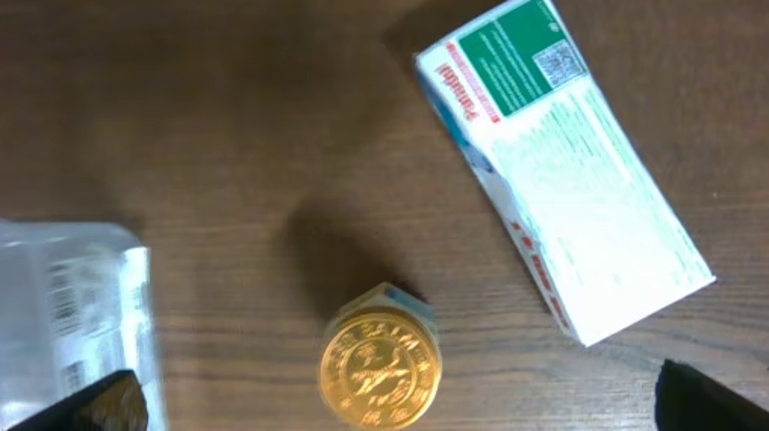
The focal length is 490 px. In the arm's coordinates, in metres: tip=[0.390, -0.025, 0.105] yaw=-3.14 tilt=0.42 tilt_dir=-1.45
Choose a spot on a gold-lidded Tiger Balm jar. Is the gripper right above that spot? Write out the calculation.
Gold-lidded Tiger Balm jar: at (382, 357)
Spot straight below the gripper: (391, 325)
Error right in the picture ≈ -0.003 m
Error up in the picture ≈ -0.010 m
Picture right, in the arm's axes = (cos(yaw), sin(yaw)) = (cos(-3.14), sin(-3.14)) = (-1.000, -0.002)
Picture up, in the arm's axes = (-sin(yaw), cos(yaw)) = (0.002, -1.000)
Move = error right * picture right + error up * picture up = -0.003 * (-1.000, -0.002) + (-0.010) * (0.002, -1.000) = (0.003, 0.010) m
Goal = tip + move = (0.390, -0.025) + (0.003, 0.010) = (0.393, -0.015) m
Distance to move = sqrt(0.003^2 + 0.010^2) = 0.010 m
Lined up (within 0.02 m)? 0.010 < 0.02, so yes
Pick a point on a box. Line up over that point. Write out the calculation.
Box: at (615, 262)
Spot straight below the gripper: (391, 325)
Error right in the picture ≈ 0.076 m
Error up in the picture ≈ 0.019 m
Picture right, in the arm's axes = (cos(yaw), sin(yaw)) = (cos(-3.14), sin(-3.14)) = (-1.000, -0.002)
Picture up, in the arm's axes = (-sin(yaw), cos(yaw)) = (0.002, -1.000)
Move = error right * picture right + error up * picture up = 0.076 * (-1.000, -0.002) + 0.019 * (0.002, -1.000) = (-0.076, -0.019) m
Goal = tip + move = (0.390, -0.025) + (-0.076, -0.019) = (0.314, -0.044) m
Distance to move = sqrt((-0.076)^2 + (-0.019)^2) = 0.078 m
Lined up before moving (within 0.02 m)? 0.078 >= 0.02, so no
